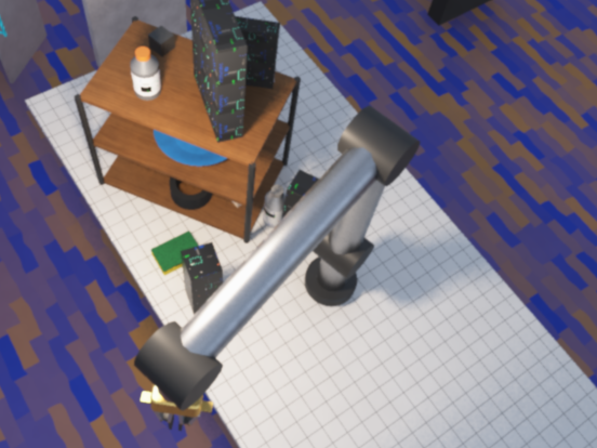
**Question:** Tell me if the box at (217, 56) is nearer to the camera than 2 m.
**Answer:** yes

**Question:** Check which of the spot at pixel (282, 208) and the spot at pixel (182, 447) is farther from the camera.
**Answer:** the spot at pixel (182, 447)

**Question:** what depth is the bottle at (274, 206) at
**Answer:** 1.66 m

**Question:** Give the 3D distance separating the spot at pixel (282, 208) and the box at (217, 56).
**Answer:** 0.54 m

**Question:** please estimate depth for the spot at pixel (331, 271)
**Answer:** 1.55 m

**Question:** So how far is the bottle at (274, 206) from the spot at pixel (182, 447)?
**Answer:** 0.99 m

**Question:** Of the spot at pixel (154, 395) and the spot at pixel (198, 65), which has the smaller depth?
**Answer:** the spot at pixel (154, 395)

